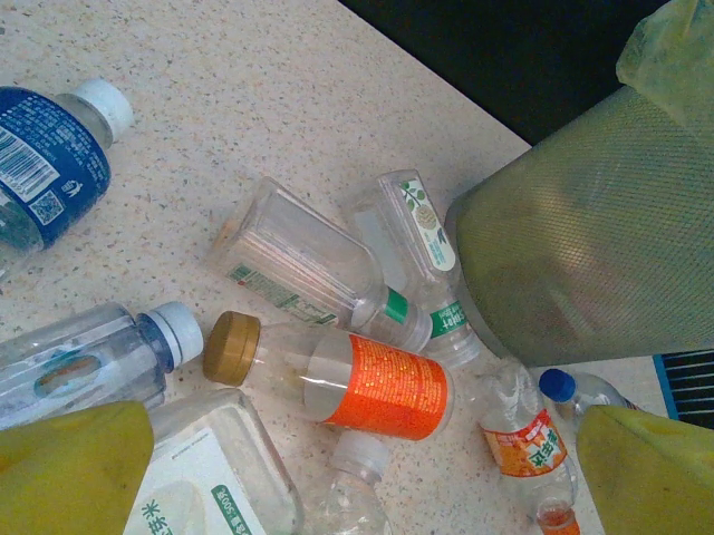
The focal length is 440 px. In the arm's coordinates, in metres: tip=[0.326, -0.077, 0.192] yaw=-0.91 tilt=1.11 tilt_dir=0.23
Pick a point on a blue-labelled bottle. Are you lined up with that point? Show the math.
Blue-labelled bottle: pixel (45, 167)
Spot straight below the gripper: (169, 453)
Offset right in the image ≈ -0.078 m
Offset up in the image ≈ 0.107 m
Image right, in the arm's axes = (cos(yaw), sin(yaw)) = (cos(-0.91), sin(-0.91)) = (0.614, -0.790)
Image up, in the arm's axes = (-sin(yaw), cos(yaw)) = (0.790, 0.614)
Move = offset right × image right + offset up × image up = -0.078 × (0.614, -0.790) + 0.107 × (0.790, 0.614) = (0.037, 0.127) m
New position = tip + move = (0.326, -0.077) + (0.037, 0.127) = (0.363, 0.050) m
Length of the move = √(0.037² + 0.127²) = 0.132 m
Lined up (within 0.02 m)? 0.132 ≥ 0.02, so no
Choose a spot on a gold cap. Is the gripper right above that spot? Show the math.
Gold cap: pixel (232, 349)
Spot straight below the gripper: (169, 453)
Offset right in the image ≈ 0.025 m
Offset up in the image ≈ 0.053 m
Image right, in the arm's axes = (cos(yaw), sin(yaw)) = (cos(-0.91), sin(-0.91)) = (0.614, -0.790)
Image up, in the arm's axes = (-sin(yaw), cos(yaw)) = (0.790, 0.614)
Move = offset right × image right + offset up × image up = 0.025 × (0.614, -0.790) + 0.053 × (0.790, 0.614) = (0.057, 0.013) m
New position = tip + move = (0.326, -0.077) + (0.057, 0.013) = (0.383, -0.064) m
Length of the move = √(0.057² + 0.013²) = 0.058 m
Lined up (within 0.02 m)? 0.058 ≥ 0.02, so no
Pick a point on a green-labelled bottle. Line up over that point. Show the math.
Green-labelled bottle: pixel (430, 251)
Spot straight below the gripper: (169, 453)
Offset right in the image ≈ 0.161 m
Offset up in the image ≈ 0.152 m
Image right, in the arm's axes = (cos(yaw), sin(yaw)) = (cos(-0.91), sin(-0.91)) = (0.614, -0.790)
Image up, in the arm's axes = (-sin(yaw), cos(yaw)) = (0.790, 0.614)
Move = offset right × image right + offset up × image up = 0.161 × (0.614, -0.790) + 0.152 × (0.790, 0.614) = (0.219, -0.034) m
New position = tip + move = (0.326, -0.077) + (0.219, -0.034) = (0.545, -0.111) m
Length of the move = √(0.219² + (-0.034)²) = 0.222 m
Lined up to begin with (within 0.02 m)? 0.222 ≥ 0.02, so no
